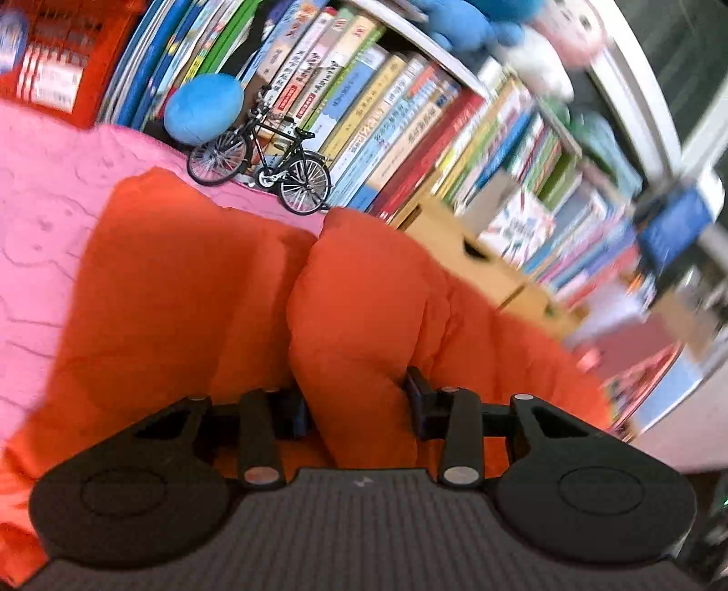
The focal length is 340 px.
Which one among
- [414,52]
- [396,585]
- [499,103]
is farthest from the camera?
[499,103]

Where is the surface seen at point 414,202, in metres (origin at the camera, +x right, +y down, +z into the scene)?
(0.061, -0.111, 0.390)

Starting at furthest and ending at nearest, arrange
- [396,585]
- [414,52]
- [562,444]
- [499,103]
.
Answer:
[499,103], [414,52], [562,444], [396,585]

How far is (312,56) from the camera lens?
0.913 feet

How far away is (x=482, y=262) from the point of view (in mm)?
457

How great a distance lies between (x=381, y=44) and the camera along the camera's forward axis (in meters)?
0.292

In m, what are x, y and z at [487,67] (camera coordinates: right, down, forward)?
(0.160, -0.292, 0.341)

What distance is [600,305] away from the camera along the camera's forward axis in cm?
57.4

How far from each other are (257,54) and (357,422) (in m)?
0.331

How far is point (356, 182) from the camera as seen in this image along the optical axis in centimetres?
38.8

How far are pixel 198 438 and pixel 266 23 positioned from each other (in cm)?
34.1

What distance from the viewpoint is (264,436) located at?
0.242 ft

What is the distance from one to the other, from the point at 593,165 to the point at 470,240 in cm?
29.4

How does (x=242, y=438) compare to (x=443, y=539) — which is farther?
(x=242, y=438)

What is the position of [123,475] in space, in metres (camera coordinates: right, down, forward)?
(-0.049, 0.037, 0.049)

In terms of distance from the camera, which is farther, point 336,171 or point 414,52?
point 336,171

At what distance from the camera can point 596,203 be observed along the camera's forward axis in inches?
18.12

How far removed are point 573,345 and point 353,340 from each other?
2.022ft

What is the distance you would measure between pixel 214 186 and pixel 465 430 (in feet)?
1.025

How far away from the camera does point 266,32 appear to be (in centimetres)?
24.3

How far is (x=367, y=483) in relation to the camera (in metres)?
0.057

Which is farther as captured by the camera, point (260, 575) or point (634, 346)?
point (634, 346)

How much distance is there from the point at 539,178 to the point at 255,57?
17.09 inches
